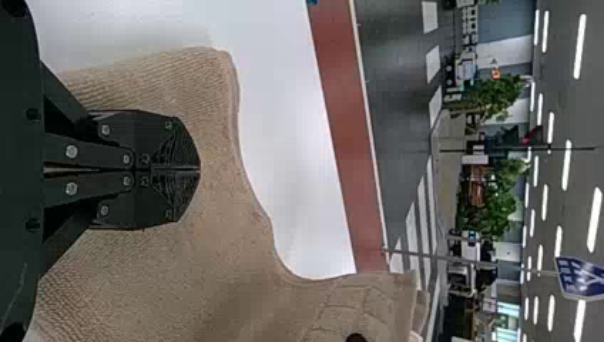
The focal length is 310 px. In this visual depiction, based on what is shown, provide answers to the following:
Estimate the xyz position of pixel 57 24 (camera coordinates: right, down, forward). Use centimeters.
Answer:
(-14.6, -8.7, 18.3)

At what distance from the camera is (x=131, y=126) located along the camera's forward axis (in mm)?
167

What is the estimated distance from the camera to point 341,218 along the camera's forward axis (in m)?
0.506

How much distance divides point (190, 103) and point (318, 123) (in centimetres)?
22.2

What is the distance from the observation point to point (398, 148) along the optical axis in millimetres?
3872

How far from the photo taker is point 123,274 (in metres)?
0.209

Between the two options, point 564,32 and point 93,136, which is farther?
point 564,32

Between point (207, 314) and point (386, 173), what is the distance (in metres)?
3.323

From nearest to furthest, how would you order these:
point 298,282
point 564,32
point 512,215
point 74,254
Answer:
point 74,254
point 298,282
point 564,32
point 512,215

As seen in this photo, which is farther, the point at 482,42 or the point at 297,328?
the point at 482,42

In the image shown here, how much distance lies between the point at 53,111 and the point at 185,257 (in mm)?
148

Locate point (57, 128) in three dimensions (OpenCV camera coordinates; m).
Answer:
(-0.117, -0.019, 0.146)

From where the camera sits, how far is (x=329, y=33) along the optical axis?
2.156m

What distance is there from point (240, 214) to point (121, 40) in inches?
6.59

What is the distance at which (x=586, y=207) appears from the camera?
520.7 cm

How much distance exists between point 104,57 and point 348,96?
2.344m

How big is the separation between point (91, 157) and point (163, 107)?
0.307 feet

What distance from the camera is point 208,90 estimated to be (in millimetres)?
252

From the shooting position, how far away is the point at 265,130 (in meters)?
0.336

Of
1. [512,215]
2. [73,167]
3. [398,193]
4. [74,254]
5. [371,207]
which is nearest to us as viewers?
[73,167]

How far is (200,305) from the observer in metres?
0.253

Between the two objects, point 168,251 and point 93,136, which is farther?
point 168,251

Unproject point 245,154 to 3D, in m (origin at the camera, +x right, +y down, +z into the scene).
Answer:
(-0.056, -0.015, 0.309)
